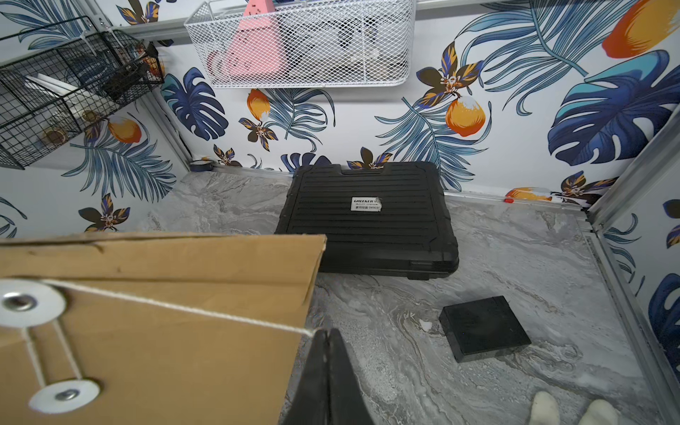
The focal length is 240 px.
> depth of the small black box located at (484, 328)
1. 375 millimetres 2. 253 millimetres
1
